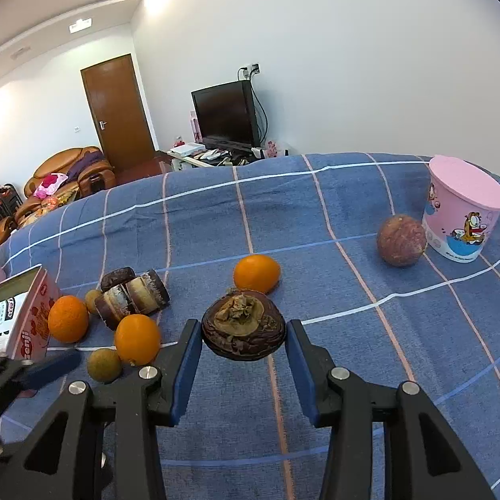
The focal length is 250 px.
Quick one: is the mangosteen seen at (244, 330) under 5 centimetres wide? Yes
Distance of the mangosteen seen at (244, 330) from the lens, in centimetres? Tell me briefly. The camera sees the mangosteen seen at (244, 330) at a depth of 10.6 centimetres.
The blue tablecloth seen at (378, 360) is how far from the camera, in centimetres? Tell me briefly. The range from the camera to the blue tablecloth seen at (378, 360) is 13.8 centimetres.
